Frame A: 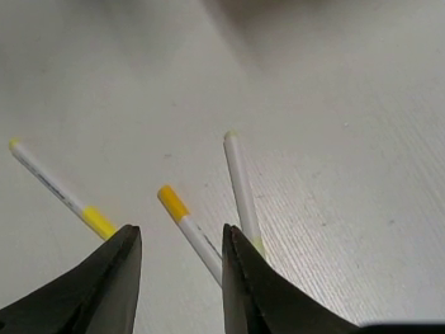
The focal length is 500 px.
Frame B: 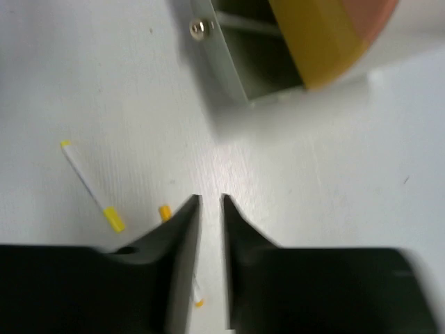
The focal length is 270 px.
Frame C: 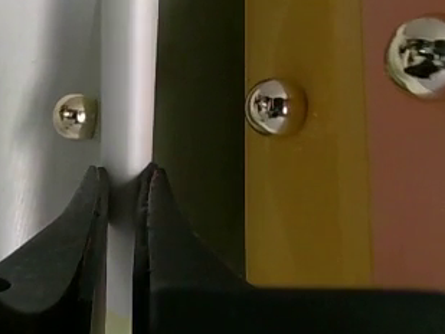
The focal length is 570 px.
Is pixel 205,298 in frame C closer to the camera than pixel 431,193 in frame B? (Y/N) Y.
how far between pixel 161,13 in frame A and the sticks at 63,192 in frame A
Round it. About 19 centimetres.
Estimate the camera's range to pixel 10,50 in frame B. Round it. About 32 centimetres.
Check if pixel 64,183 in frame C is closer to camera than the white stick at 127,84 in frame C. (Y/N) N.
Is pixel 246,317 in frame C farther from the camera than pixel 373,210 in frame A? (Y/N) N.
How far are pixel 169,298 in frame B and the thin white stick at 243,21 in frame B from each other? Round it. About 35 centimetres.
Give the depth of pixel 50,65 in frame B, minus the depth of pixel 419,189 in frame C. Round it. 16 centimetres.
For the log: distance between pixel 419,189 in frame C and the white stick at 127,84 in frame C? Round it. About 8 centimetres.
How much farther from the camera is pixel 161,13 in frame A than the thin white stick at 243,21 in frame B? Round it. 13 centimetres.
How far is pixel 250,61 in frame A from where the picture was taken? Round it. About 45 centimetres.
